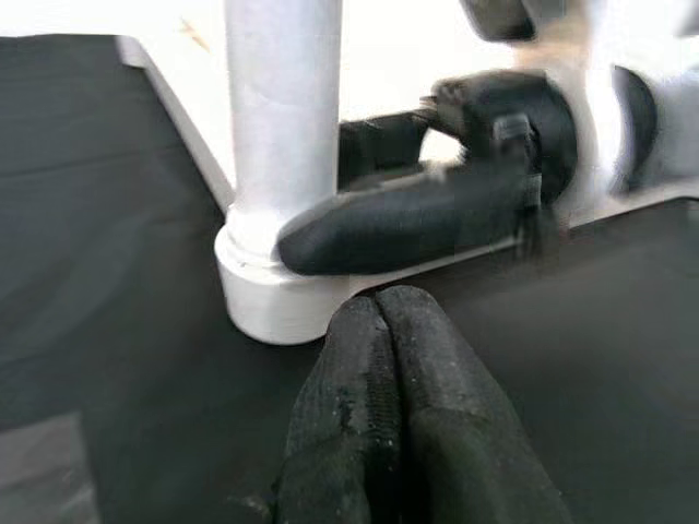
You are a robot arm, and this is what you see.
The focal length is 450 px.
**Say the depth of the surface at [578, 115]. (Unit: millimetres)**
135

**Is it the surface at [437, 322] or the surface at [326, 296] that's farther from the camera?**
surface at [326, 296]

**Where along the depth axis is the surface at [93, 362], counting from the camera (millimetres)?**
160

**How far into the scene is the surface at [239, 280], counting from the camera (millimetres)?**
151

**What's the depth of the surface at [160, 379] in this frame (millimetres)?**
157

